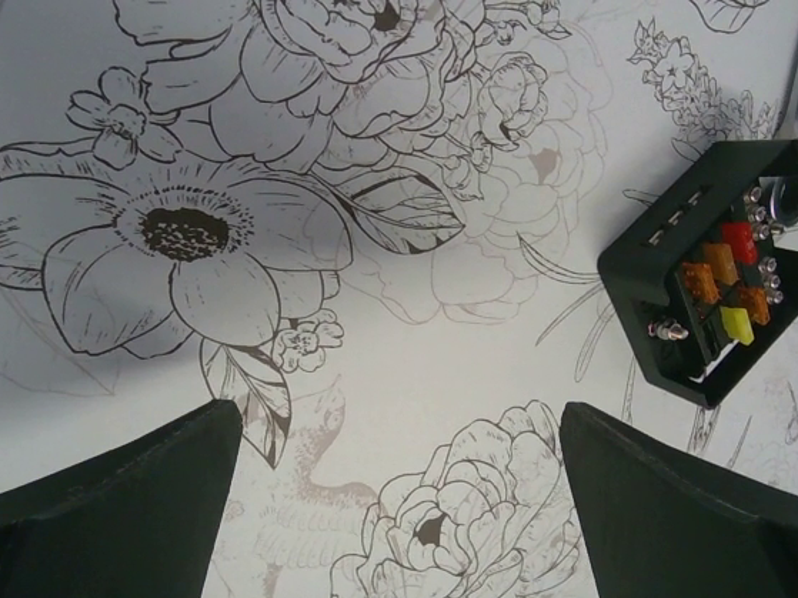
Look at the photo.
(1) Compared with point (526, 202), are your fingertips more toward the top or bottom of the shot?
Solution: bottom
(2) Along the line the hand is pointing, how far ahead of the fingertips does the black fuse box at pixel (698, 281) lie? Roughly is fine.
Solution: about 8 centimeters
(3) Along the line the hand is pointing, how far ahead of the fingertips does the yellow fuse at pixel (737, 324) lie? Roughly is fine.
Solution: about 8 centimeters
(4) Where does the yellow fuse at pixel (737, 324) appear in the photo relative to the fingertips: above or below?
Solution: above
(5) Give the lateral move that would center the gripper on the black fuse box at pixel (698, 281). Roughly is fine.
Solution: right by 12 centimeters
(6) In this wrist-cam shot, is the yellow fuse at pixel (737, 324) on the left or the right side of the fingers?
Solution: right
